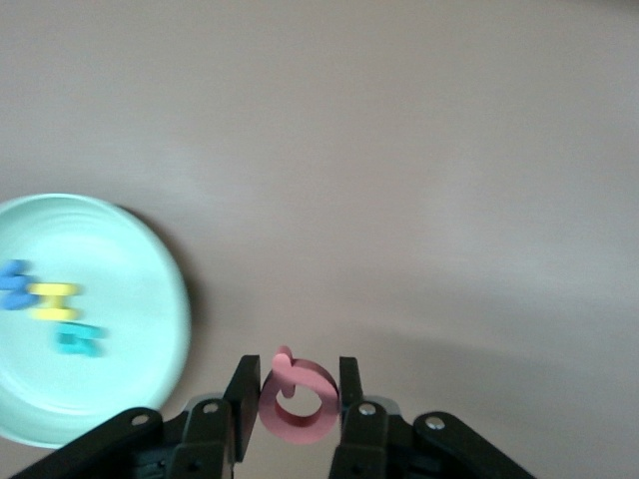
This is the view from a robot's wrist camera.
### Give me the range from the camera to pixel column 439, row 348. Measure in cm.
about 31.8 cm

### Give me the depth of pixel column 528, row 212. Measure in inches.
about 12.4 in

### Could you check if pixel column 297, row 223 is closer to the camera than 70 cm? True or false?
true

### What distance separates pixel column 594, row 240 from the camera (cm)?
about 31.4 cm

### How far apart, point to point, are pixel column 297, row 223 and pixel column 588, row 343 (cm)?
about 25.9 cm

